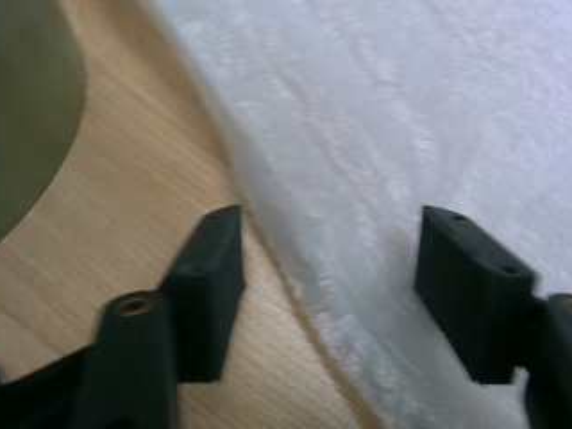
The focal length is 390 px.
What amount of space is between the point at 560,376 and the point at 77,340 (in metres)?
0.104

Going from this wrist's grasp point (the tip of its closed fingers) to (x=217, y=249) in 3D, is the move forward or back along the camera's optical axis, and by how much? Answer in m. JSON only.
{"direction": "back", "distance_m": 0.036}

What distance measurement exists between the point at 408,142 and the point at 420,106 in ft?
0.058

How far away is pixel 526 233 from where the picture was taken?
115 mm

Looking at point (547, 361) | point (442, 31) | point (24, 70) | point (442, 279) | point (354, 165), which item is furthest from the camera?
point (442, 31)

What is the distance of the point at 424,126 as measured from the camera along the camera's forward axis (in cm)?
13.4

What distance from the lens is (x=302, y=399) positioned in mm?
95

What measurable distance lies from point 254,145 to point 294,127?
0.015 m

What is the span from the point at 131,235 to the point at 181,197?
0.059 ft

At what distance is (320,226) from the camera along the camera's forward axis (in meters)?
0.116

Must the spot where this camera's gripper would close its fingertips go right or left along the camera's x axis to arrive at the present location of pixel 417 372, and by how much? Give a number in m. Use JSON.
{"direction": "right", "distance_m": 0.021}

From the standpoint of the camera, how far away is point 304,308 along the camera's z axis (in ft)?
0.344

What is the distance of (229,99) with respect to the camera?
138mm

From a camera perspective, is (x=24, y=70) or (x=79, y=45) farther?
(x=79, y=45)

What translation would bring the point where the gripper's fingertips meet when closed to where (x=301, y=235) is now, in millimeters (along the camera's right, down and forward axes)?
(-8, 0, 2)

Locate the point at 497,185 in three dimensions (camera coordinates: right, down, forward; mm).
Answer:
(68, -10, 123)

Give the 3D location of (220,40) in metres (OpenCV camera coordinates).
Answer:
(-0.025, -0.068, 0.152)

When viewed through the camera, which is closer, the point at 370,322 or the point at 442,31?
the point at 370,322

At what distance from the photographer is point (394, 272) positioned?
0.109 metres

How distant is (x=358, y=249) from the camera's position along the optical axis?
113 millimetres

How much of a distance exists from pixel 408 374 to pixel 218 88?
0.364 ft

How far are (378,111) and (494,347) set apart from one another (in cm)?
9.1

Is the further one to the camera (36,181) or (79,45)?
(79,45)

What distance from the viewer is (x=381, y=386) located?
96mm

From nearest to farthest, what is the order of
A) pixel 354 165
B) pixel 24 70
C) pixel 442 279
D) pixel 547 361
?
pixel 547 361 < pixel 442 279 < pixel 24 70 < pixel 354 165

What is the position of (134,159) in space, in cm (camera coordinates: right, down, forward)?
(-4.8, -1.8, 12.6)

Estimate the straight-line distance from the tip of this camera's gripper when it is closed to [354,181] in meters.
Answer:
0.022
